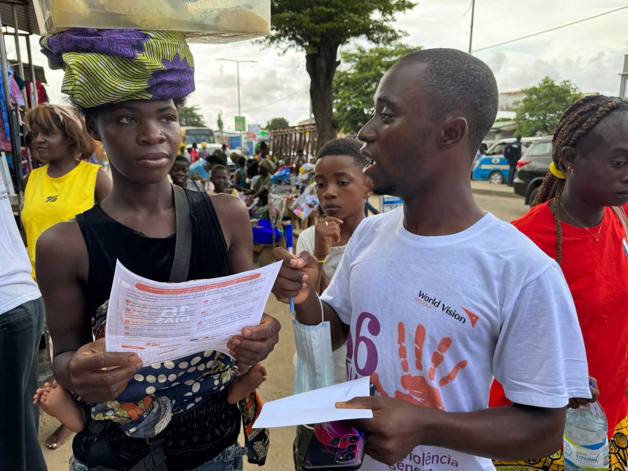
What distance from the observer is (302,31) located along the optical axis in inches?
417

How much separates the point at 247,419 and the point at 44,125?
2389 mm

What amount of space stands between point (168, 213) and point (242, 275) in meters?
0.44

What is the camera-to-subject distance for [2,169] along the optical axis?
11.5 ft

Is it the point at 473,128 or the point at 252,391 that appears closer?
the point at 473,128

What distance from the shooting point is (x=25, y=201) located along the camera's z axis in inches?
107

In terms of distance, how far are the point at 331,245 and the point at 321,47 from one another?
10.3 metres

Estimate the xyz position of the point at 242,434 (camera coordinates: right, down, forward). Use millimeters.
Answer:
(-524, 1454, 2967)

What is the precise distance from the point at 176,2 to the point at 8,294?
140 centimetres

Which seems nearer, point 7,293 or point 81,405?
point 81,405

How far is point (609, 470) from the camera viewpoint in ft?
5.10

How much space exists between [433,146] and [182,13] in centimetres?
76

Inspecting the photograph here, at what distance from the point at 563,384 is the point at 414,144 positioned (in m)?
0.68

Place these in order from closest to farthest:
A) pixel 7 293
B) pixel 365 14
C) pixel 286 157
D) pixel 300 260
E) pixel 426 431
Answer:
pixel 426 431 → pixel 300 260 → pixel 7 293 → pixel 365 14 → pixel 286 157

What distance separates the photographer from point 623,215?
75.2 inches

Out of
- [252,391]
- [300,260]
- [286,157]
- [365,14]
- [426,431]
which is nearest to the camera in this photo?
[426,431]

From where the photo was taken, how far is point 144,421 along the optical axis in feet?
3.64

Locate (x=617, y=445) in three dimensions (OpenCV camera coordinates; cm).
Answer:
(120, 83, 160)

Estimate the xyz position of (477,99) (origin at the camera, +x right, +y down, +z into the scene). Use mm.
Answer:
(453, -378, 1127)

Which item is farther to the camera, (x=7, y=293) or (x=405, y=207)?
(x=7, y=293)

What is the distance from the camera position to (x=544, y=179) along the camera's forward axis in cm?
204

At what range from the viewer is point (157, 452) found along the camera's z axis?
1174mm

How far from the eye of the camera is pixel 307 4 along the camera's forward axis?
10.2 meters
